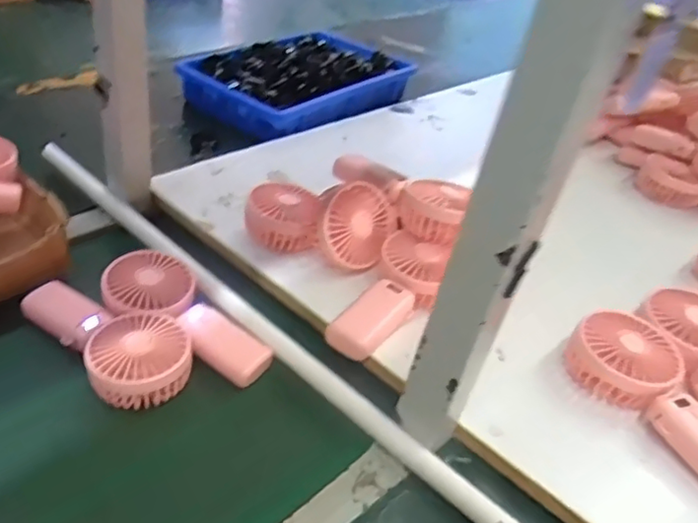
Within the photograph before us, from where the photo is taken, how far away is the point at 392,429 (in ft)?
1.623

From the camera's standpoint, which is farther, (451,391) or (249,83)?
(249,83)

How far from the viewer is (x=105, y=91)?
2.006ft

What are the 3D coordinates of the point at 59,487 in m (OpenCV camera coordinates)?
(-0.235, 0.184, 0.465)

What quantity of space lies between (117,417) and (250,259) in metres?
0.210

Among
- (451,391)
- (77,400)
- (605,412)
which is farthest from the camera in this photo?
(605,412)

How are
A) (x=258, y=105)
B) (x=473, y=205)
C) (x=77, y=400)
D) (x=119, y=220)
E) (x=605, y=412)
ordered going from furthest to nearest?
(x=258, y=105), (x=119, y=220), (x=605, y=412), (x=77, y=400), (x=473, y=205)

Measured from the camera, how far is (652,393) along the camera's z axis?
1.781ft

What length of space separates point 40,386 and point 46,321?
0.064 m

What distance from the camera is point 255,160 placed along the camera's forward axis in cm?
79.9

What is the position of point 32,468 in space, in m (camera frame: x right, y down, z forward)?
(-0.255, 0.167, 0.459)

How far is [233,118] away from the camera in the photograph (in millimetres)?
922

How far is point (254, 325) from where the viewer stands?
22.25 inches

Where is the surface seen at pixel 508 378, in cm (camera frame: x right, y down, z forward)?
(14.1, 10.6, 56.6)

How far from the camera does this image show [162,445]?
0.518 meters

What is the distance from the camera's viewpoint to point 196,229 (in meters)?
0.671

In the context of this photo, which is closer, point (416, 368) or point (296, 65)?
point (416, 368)

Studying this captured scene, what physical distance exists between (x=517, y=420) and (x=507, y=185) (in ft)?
0.820

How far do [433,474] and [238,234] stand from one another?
1.063 feet

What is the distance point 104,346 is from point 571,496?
387mm

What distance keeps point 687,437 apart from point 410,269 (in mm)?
260

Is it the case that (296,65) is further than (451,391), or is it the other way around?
(296,65)

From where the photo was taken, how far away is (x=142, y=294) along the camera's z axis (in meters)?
0.549
